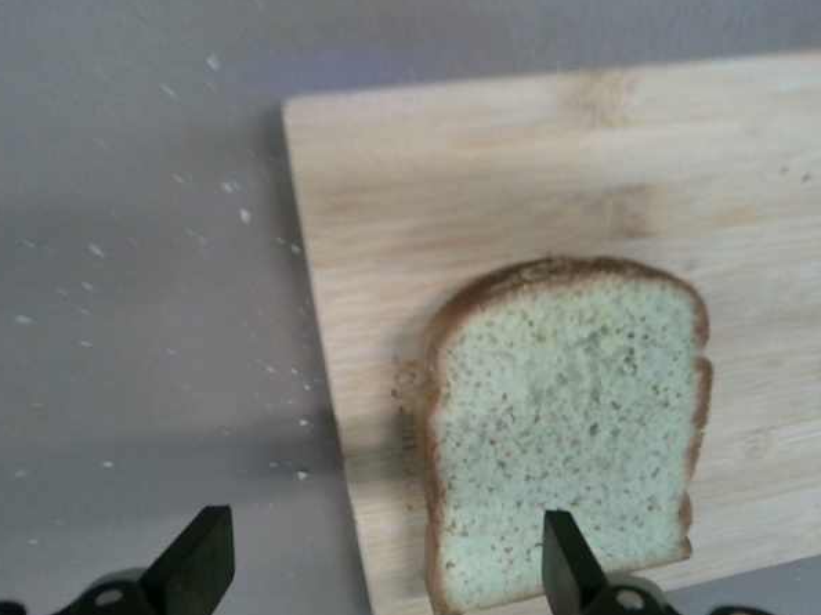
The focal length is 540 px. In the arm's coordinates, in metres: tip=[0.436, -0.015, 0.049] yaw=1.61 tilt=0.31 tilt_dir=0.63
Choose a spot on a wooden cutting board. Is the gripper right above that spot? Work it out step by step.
Wooden cutting board: pixel (718, 173)
Going straight down, the gripper lands at: (378, 447)
Offset right in the image ≈ 0.120 m
Offset up in the image ≈ 0.096 m
Image right, in the arm's axes = (cos(yaw), sin(yaw)) = (cos(1.61), sin(1.61)) = (-0.039, 0.999)
Image up, in the arm's axes = (-sin(yaw), cos(yaw)) = (-0.999, -0.039)
Move = offset right × image right + offset up × image up = 0.120 × (-0.039, 0.999) + 0.096 × (-0.999, -0.039) = (-0.101, 0.116) m
Target = tip + move = (0.436, -0.015) + (-0.101, 0.116) = (0.335, 0.101) m
Distance to move = √((-0.101)² + 0.116²) = 0.154 m
Lined up (within 0.02 m)? 0.154 ≥ 0.02, so no
